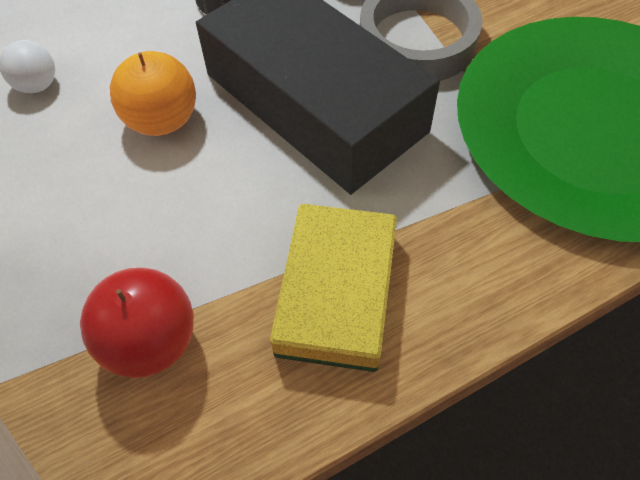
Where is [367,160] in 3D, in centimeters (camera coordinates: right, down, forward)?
(3.2, -5.4, 42.8)

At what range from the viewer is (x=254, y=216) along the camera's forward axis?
43.8cm

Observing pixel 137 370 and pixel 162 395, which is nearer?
pixel 137 370

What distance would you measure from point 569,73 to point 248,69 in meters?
0.252

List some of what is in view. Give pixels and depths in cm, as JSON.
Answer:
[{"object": "sponge", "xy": [335, 288], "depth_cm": 37.9}]

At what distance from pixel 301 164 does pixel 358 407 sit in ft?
0.598

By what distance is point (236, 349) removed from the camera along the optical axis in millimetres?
388

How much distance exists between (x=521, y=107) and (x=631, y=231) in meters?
0.128

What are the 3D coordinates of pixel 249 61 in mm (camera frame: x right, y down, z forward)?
(-49, -124, 440)

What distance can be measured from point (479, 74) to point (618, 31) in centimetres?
12.5

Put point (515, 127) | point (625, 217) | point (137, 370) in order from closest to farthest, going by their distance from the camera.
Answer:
1. point (137, 370)
2. point (625, 217)
3. point (515, 127)

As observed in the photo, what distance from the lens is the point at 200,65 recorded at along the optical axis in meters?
0.516

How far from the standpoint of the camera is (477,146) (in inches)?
17.60

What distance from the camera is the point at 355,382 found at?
376 mm

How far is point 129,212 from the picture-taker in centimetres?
44.2

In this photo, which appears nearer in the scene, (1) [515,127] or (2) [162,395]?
(2) [162,395]

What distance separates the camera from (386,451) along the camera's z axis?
94.1 cm

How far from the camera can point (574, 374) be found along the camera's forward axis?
0.996m
